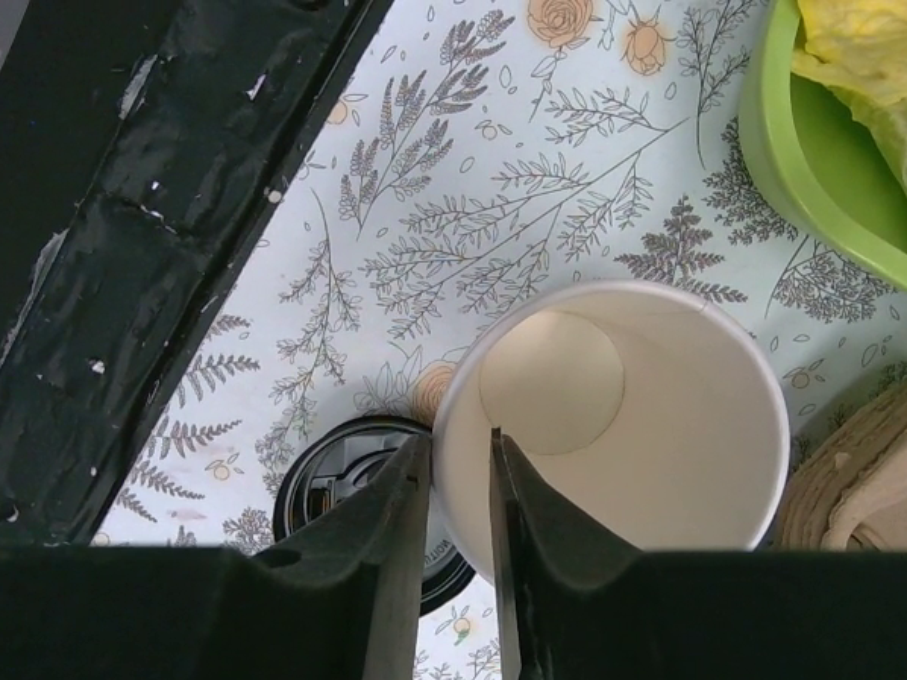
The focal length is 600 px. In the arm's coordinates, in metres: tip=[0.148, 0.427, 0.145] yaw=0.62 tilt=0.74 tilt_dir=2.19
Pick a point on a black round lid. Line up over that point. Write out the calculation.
Black round lid: at (345, 459)
Going straight down, the gripper lands at: (459, 447)
Error right in the picture ≈ -0.054 m
Error up in the picture ≈ -0.035 m
Picture right, in the arm's axes = (cos(yaw), sin(yaw)) = (cos(0.62), sin(0.62)) = (0.814, 0.581)
Picture up, in the arm's axes = (-sin(yaw), cos(yaw)) = (-0.581, 0.814)
Move = error right · picture right + error up · picture up = -0.054 · (0.814, 0.581) + (-0.035) · (-0.581, 0.814) = (-0.024, -0.060) m
New position = tip + move = (0.148, 0.427) + (-0.024, -0.060) = (0.124, 0.367) m
Distance to move = √((-0.024)² + (-0.060)²) = 0.065 m
Lined up before moving (within 0.02 m)? 0.065 ≥ 0.02, so no
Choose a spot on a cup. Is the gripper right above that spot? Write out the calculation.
Cup: at (637, 395)
Going straight down, the gripper lands at: (459, 447)
Error right in the picture ≈ 0.068 m
Error up in the picture ≈ -0.001 m
Picture right, in the arm's axes = (cos(yaw), sin(yaw)) = (cos(0.62), sin(0.62)) = (0.814, 0.581)
Picture up, in the arm's axes = (-sin(yaw), cos(yaw)) = (-0.581, 0.814)
Move = error right · picture right + error up · picture up = 0.068 · (0.814, 0.581) + (-0.001) · (-0.581, 0.814) = (0.056, 0.039) m
New position = tip + move = (0.148, 0.427) + (0.056, 0.039) = (0.204, 0.466) m
Distance to move = √(0.056² + 0.039²) = 0.068 m
Lined up (within 0.02 m)? 0.068 ≥ 0.02, so no
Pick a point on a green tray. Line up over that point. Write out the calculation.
Green tray: at (850, 196)
Going straight down, the gripper lands at: (459, 447)
Error right in the picture ≈ 0.163 m
Error up in the picture ≈ 0.078 m
Picture right, in the arm's axes = (cos(yaw), sin(yaw)) = (cos(0.62), sin(0.62)) = (0.814, 0.581)
Picture up, in the arm's axes = (-sin(yaw), cos(yaw)) = (-0.581, 0.814)
Move = error right · picture right + error up · picture up = 0.163 · (0.814, 0.581) + 0.078 · (-0.581, 0.814) = (0.087, 0.158) m
New position = tip + move = (0.148, 0.427) + (0.087, 0.158) = (0.235, 0.585) m
Distance to move = √(0.087² + 0.158²) = 0.180 m
Lined up before moving (within 0.02 m)? 0.180 ≥ 0.02, so no
